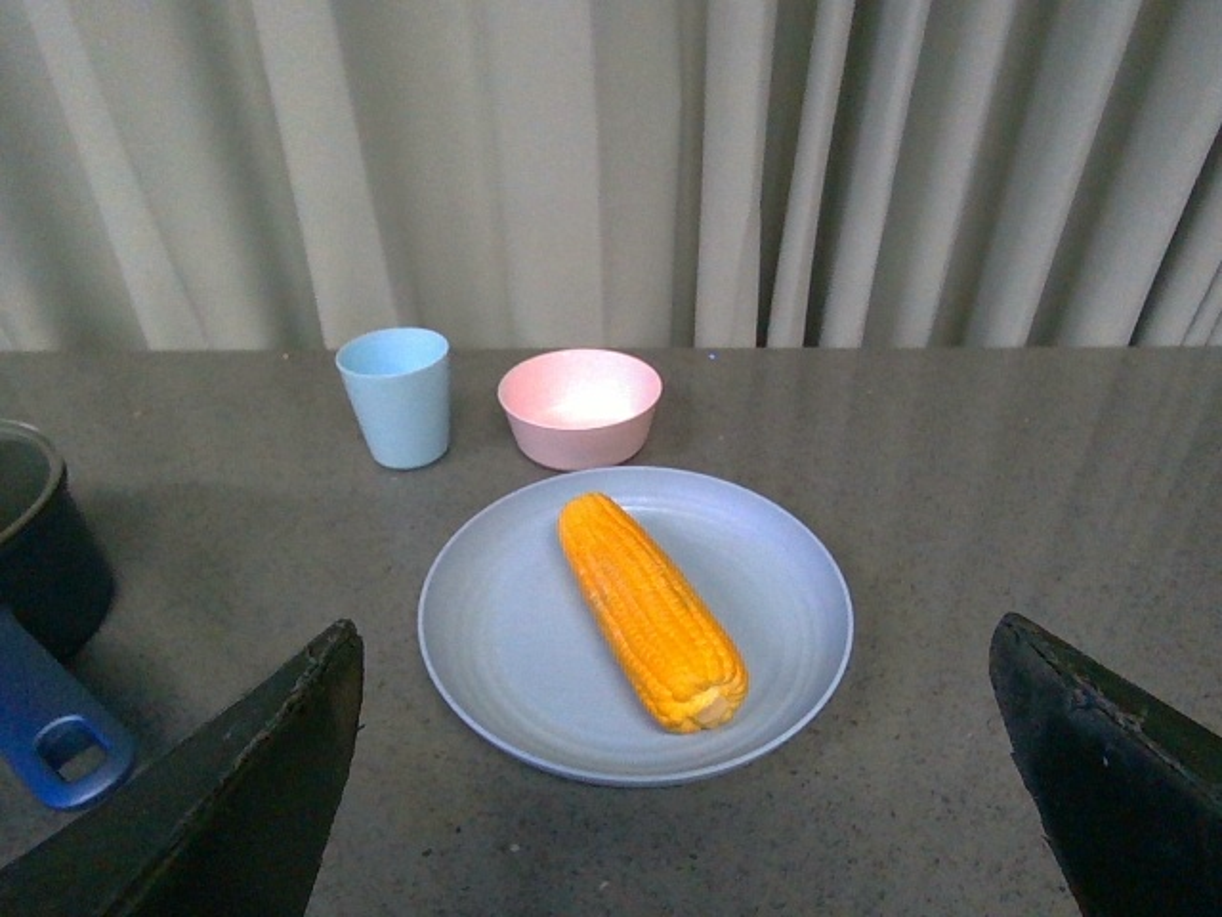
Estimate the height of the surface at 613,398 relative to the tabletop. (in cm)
about 2.1 cm

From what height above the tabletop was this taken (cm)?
about 30.9 cm

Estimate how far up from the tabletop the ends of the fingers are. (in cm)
about 23.5 cm

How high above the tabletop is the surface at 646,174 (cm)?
about 16.2 cm

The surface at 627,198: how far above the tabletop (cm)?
about 14.4 cm

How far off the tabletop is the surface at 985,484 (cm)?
about 0.0 cm

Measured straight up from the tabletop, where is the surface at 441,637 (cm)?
about 2.3 cm

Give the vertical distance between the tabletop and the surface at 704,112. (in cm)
about 21.2 cm

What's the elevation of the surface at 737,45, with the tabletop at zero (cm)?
about 26.2 cm

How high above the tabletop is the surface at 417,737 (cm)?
about 0.0 cm

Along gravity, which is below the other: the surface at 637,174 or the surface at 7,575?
the surface at 7,575

